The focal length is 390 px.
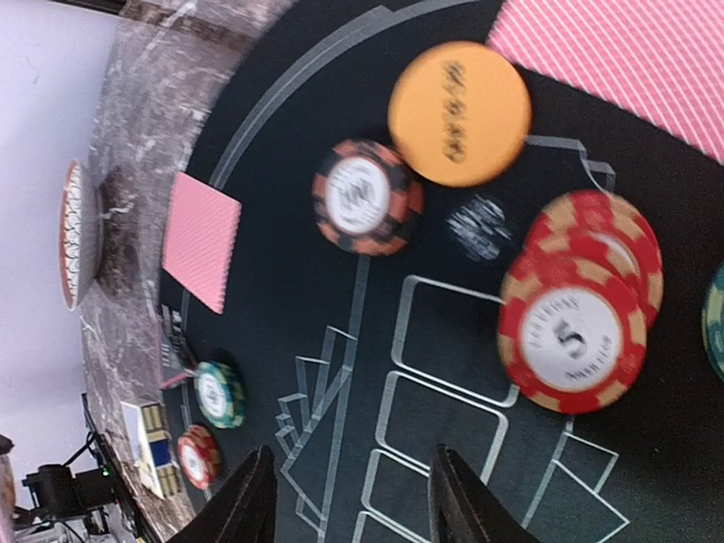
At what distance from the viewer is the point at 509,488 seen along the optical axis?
0.358 feet

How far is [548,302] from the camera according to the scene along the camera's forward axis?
91 mm

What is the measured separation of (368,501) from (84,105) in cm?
66.7

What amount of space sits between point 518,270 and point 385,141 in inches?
2.77

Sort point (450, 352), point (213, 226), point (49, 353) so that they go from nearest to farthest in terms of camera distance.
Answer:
point (450, 352)
point (213, 226)
point (49, 353)

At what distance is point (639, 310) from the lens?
0.246 feet

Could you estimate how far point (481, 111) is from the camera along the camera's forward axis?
109 millimetres

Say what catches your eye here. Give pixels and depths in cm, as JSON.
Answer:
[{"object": "orange disc", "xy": [459, 113], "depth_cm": 11.4}]

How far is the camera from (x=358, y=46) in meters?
0.14

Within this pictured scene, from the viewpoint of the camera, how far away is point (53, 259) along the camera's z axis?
52.5 centimetres

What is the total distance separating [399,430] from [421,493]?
1.10 inches

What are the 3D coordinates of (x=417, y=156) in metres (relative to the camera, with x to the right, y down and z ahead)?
(0.022, -0.039, 0.125)

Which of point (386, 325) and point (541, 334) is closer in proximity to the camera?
point (541, 334)

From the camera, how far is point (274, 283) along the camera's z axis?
0.598ft

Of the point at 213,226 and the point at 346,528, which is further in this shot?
the point at 213,226

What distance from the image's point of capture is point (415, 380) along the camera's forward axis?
0.438 feet

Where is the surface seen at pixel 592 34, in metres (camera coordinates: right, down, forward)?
(0.073, -0.072, 0.086)

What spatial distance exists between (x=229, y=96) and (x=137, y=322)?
0.23 metres
